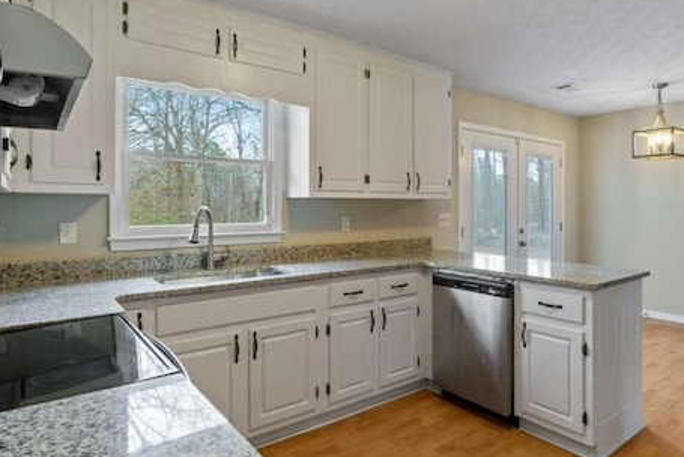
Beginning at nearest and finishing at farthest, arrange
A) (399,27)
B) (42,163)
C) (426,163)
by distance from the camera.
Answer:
(42,163)
(399,27)
(426,163)

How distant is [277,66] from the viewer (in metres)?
2.74

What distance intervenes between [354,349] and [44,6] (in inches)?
90.3

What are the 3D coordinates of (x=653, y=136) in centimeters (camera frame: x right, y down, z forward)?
(276, -82, 366)

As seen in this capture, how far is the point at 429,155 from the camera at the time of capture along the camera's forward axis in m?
3.45

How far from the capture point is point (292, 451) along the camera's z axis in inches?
95.8

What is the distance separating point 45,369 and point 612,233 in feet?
18.0

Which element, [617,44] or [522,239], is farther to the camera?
[522,239]

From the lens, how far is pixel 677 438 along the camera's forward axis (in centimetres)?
232

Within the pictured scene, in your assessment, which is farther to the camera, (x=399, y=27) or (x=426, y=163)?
(x=426, y=163)

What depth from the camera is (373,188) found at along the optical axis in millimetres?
3177

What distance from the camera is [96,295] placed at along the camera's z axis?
2.07 meters

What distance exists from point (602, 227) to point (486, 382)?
138 inches

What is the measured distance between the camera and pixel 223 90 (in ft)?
8.46

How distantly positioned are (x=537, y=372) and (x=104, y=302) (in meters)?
2.11

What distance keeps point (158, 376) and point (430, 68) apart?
3.03 m

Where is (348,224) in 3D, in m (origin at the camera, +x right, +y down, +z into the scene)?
(0.06, -0.03, 3.40)

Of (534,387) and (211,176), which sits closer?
(534,387)

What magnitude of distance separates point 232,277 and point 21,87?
1.56 m

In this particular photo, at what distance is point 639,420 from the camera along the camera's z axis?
96.6 inches

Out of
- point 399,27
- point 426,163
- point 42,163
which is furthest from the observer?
point 426,163

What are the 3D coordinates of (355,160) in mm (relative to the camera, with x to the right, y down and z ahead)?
(104, -474, 3080)

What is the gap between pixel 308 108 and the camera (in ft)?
9.45
